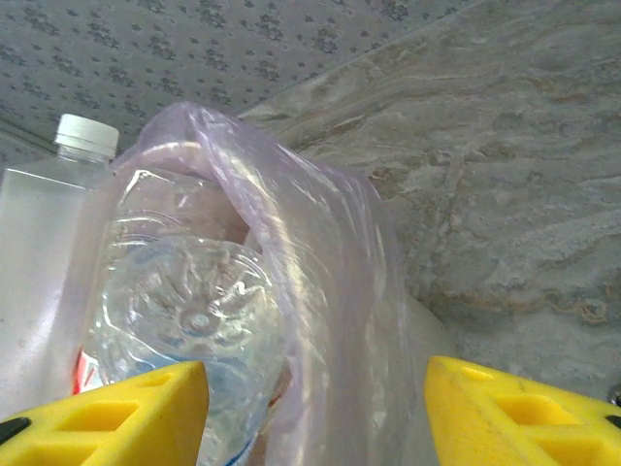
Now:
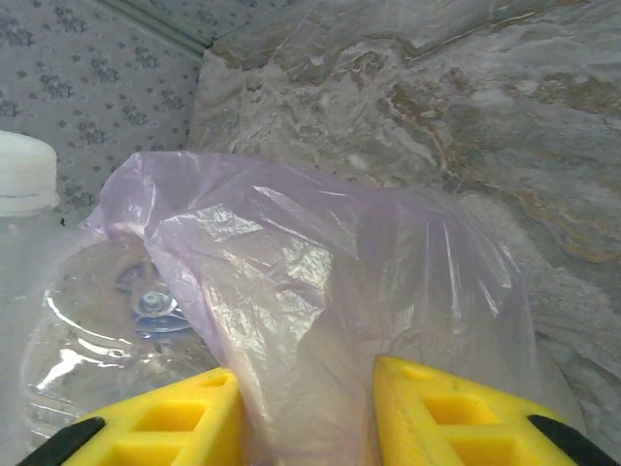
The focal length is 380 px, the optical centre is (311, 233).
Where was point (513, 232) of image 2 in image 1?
hidden
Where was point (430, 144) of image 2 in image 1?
hidden
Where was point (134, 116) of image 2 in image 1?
hidden
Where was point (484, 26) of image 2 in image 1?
[298, 147]
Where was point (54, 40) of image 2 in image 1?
out of view
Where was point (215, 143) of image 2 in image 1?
hidden
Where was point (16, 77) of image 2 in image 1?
out of view
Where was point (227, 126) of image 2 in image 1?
hidden
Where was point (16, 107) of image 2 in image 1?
out of view
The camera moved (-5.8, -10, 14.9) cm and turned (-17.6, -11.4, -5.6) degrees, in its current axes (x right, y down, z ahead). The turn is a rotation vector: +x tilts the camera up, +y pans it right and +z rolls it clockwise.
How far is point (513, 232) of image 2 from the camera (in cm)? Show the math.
In image 1: hidden, so can't triangulate
Depth by eye ≈ 32.4 cm
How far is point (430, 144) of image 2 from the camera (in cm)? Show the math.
In image 1: hidden, so can't triangulate
Depth by eye ≈ 39.0 cm
